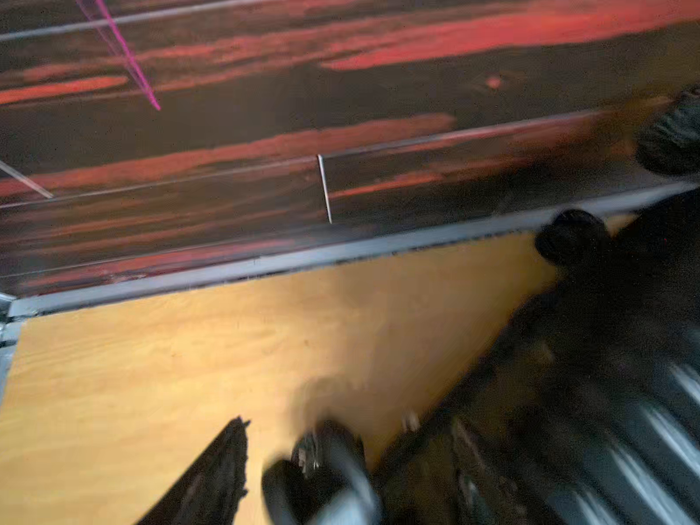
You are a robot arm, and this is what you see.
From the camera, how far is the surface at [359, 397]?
31.3 cm.
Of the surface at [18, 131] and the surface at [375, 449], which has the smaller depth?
The surface at [18, 131].
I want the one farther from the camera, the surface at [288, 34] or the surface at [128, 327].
The surface at [128, 327].
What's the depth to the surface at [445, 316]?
35.0 cm.
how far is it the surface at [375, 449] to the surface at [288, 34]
33.1 cm.
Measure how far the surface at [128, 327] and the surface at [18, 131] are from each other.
22.2 cm.
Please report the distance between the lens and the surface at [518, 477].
16.0 cm.
